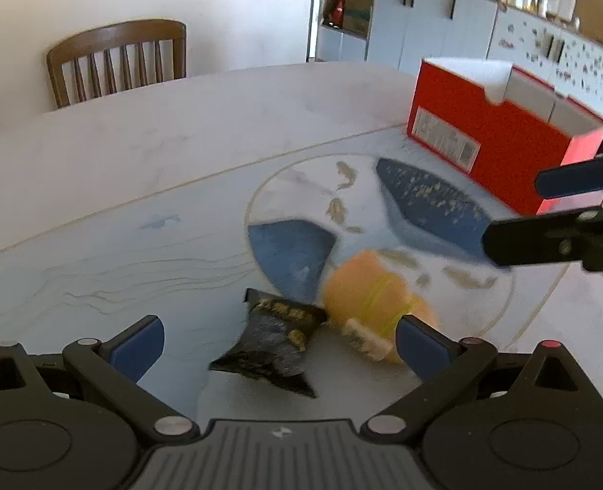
How far off is the surface at (415, 10) from whoever took this picture (meters)? Just the number.
Answer:
2.016
Can you estimate how far the surface at (143, 436) is from the surface at (442, 481) (meters)? Just the number.
Answer:
0.053
quick check: the surface at (456, 286) or the surface at (143, 436) closer to cam?
Answer:
surface at (143, 436)
Tell me how far into the scene the surface at (77, 332) sits, measured from the camera. Report lengths in meters. Just the number.
Answer:
0.207
